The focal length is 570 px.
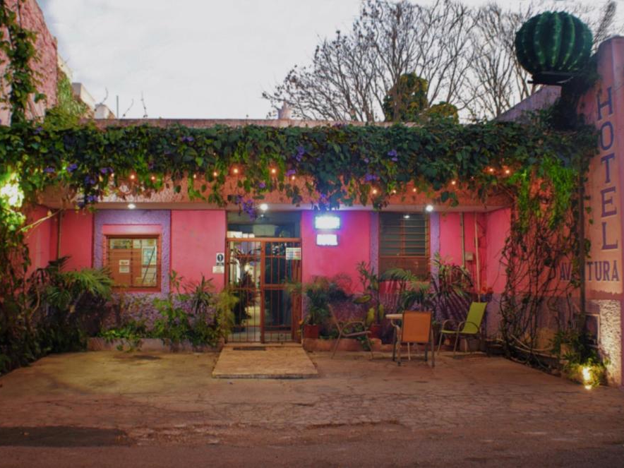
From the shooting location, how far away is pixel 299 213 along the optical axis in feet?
40.0

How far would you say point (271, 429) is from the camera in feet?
19.5

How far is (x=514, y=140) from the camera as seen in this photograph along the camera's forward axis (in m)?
8.32

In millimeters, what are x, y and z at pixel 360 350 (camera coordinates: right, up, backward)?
(958, -2308, -11323)

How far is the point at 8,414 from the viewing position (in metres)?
6.31

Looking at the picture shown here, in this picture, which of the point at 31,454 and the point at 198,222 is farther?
the point at 198,222

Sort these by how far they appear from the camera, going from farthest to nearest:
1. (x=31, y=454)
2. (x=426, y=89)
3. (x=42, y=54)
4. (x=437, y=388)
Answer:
(x=426, y=89)
(x=42, y=54)
(x=437, y=388)
(x=31, y=454)

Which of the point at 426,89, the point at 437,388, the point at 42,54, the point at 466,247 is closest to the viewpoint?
the point at 437,388

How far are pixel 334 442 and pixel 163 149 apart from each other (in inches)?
178

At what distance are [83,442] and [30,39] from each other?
6.47 meters

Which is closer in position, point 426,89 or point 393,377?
point 393,377

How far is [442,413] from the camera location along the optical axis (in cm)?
659

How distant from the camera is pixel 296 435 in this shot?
18.9ft

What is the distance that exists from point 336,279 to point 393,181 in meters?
4.18

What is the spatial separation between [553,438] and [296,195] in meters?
4.63

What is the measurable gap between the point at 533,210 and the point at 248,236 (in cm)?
571

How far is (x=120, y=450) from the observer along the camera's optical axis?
5.21 meters

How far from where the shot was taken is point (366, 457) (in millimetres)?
5103

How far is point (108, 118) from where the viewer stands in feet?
41.5

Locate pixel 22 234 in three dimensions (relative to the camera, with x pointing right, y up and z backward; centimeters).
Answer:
(-446, -1, -877)

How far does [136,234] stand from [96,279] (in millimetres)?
1336

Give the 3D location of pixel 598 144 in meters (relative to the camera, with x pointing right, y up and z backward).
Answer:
(4.14, 1.30, -8.30)
